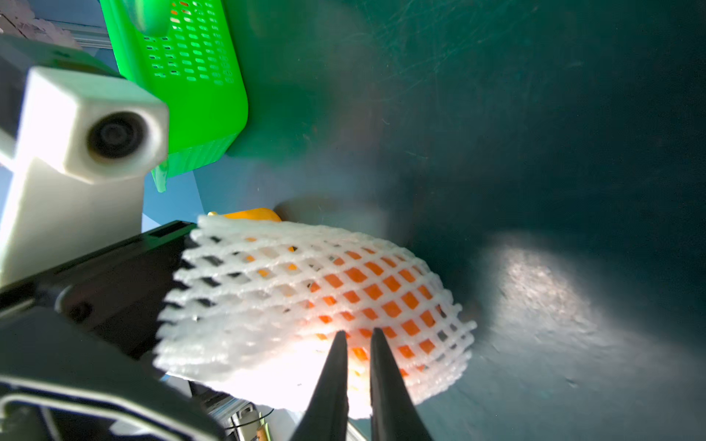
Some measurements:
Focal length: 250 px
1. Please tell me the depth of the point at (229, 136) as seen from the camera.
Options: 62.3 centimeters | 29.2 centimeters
29.2 centimeters
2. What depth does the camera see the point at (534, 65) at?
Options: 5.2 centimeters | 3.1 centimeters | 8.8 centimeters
8.8 centimeters
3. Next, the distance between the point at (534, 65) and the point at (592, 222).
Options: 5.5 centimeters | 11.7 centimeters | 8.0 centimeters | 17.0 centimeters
5.5 centimeters
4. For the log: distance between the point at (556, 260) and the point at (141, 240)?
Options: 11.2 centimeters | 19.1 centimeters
19.1 centimeters
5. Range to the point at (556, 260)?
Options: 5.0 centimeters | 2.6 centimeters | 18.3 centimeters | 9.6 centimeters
9.6 centimeters
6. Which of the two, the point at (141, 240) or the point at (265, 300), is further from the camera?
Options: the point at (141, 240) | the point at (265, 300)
the point at (141, 240)
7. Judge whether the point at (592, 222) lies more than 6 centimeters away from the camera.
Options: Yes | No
Yes
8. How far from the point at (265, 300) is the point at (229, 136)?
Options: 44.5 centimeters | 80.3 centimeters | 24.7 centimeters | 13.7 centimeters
24.7 centimeters
